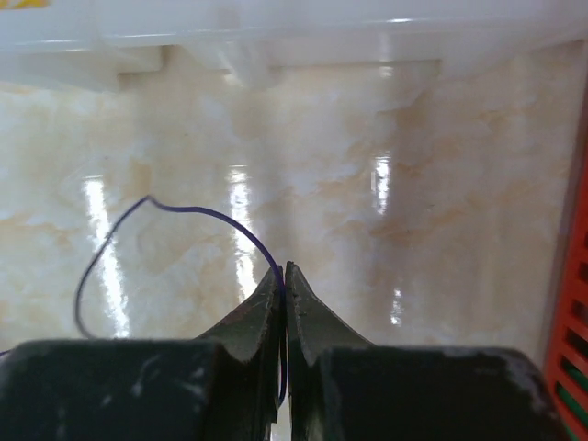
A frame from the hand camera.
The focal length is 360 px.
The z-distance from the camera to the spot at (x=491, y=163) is 178mm.
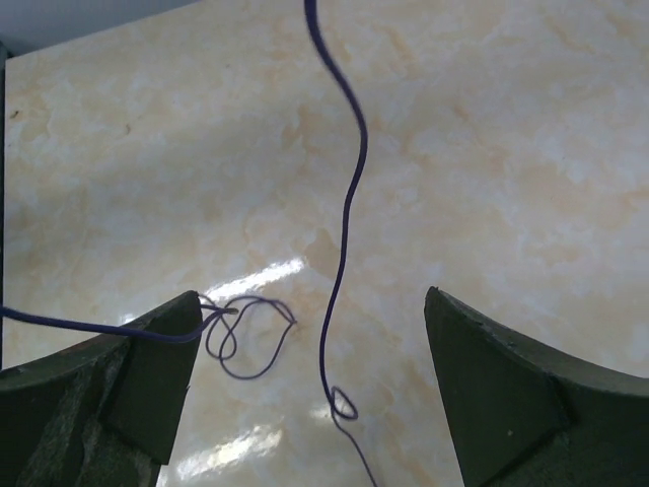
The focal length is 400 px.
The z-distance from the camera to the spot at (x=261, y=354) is 267mm.
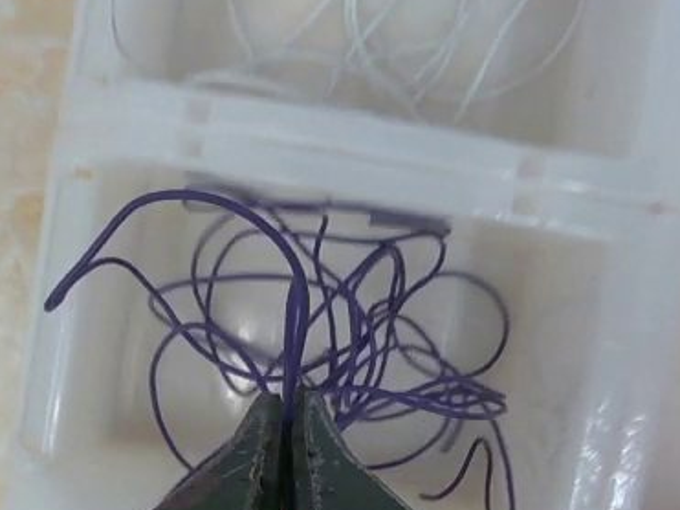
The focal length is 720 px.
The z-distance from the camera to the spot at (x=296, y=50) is 268mm.
